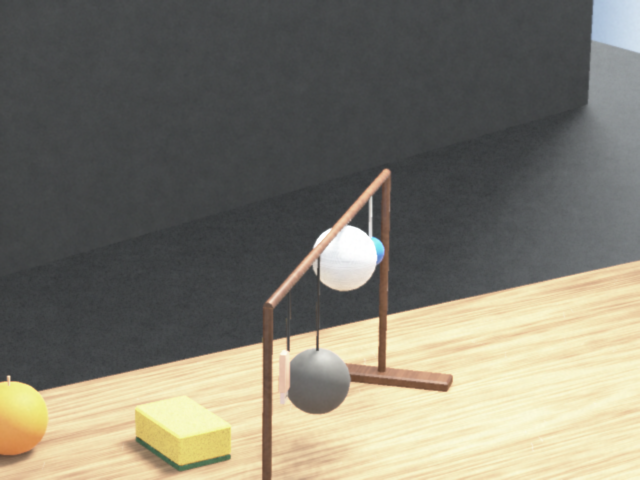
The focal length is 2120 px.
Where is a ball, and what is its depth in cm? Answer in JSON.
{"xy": [318, 381], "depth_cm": 209.0}
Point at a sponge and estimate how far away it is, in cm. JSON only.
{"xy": [182, 433], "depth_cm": 216.6}
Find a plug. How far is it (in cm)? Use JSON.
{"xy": [284, 375], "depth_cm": 199.1}
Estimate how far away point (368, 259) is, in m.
2.172
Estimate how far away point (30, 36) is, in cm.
524.0
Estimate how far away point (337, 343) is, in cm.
254.1
